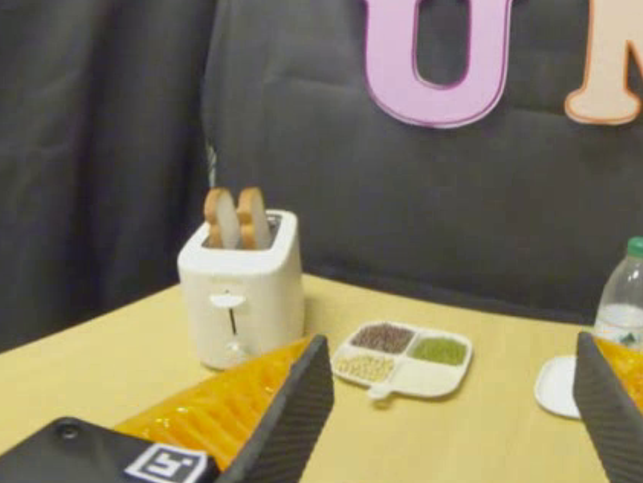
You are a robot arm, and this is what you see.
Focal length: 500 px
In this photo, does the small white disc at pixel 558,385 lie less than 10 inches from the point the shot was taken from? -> No.
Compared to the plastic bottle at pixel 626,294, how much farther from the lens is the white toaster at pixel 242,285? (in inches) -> About 3.9 inches.
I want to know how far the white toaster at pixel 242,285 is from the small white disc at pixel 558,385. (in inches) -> About 14.7 inches.
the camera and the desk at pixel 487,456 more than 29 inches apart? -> No.
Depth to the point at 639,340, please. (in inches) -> About 17.6 inches.
